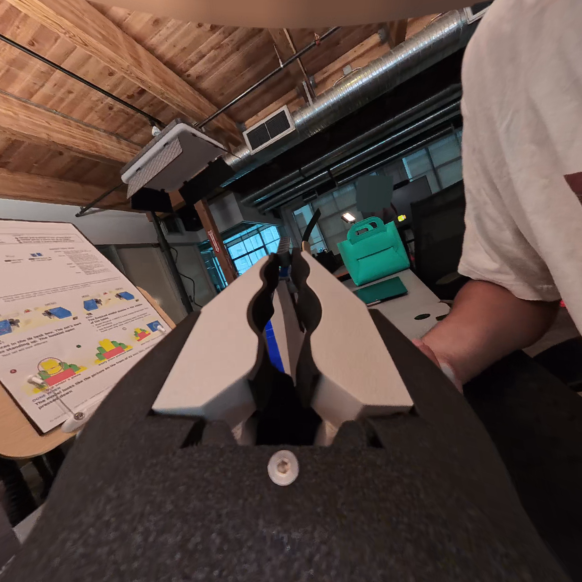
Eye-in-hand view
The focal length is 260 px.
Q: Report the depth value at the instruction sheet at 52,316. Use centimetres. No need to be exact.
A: Approx. 45 cm
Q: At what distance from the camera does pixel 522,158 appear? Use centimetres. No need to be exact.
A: Approx. 22 cm
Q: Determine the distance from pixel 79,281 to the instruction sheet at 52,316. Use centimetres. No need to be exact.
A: Approx. 11 cm
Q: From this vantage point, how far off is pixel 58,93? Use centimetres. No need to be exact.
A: Approx. 260 cm
